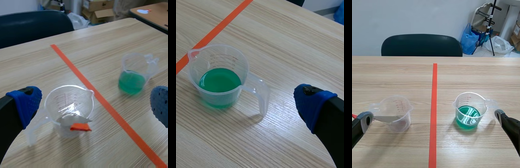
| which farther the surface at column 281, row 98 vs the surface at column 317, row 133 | the surface at column 281, row 98 |
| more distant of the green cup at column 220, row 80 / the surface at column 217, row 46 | the green cup at column 220, row 80 |
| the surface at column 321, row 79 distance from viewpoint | 37.0 cm |
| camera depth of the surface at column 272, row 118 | 29.9 cm |
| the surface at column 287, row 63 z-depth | 37.4 cm |
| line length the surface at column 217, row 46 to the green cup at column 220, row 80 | 6.9 cm |
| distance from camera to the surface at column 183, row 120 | 26.3 cm |
